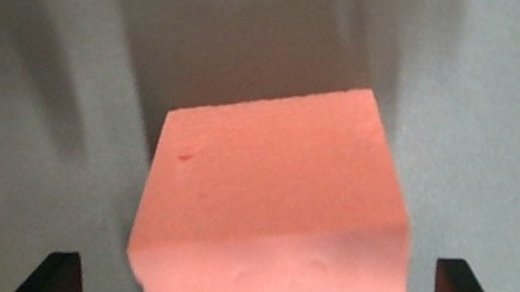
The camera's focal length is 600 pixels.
- the pink block seen at (270, 244) lateral position vs fingertips: 0.005 m to the right
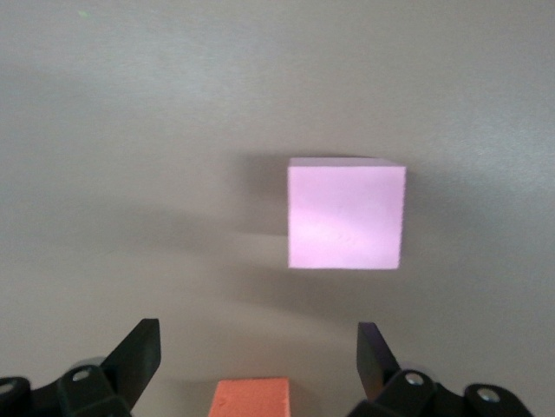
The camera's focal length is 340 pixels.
- the pink block seen at (345, 200) lateral position vs fingertips: 0.046 m to the right
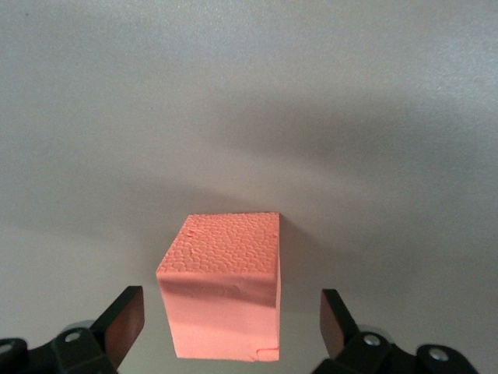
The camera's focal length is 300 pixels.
- the pink block lateral position vs fingertips: 0.005 m to the left
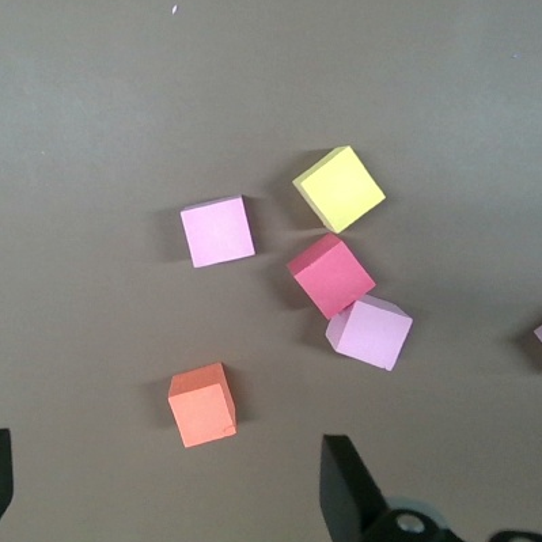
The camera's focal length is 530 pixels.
- the yellow block seen at (338, 188) lateral position vs fingertips: 0.147 m to the right
